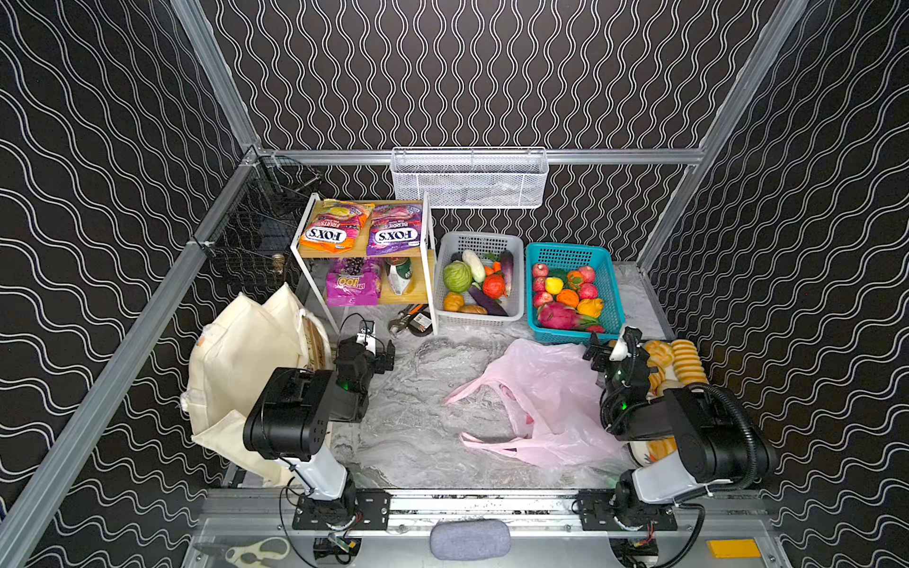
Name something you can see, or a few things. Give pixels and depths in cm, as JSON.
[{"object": "purple Fox's candy bag", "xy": [393, 227], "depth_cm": 79.6}, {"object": "grey foam pad", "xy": [466, 539], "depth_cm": 70.2}, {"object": "white handled scissors", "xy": [276, 548], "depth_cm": 71.4}, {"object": "orange Fox's candy bag", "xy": [334, 228], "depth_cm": 79.4}]
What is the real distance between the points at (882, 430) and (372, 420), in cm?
93.3
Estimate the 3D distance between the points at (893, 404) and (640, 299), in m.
0.62
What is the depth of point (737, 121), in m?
0.86
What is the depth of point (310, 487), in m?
0.59
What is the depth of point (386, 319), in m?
1.08
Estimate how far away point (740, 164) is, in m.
0.84
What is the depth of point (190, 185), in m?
0.73
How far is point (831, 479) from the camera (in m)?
0.62
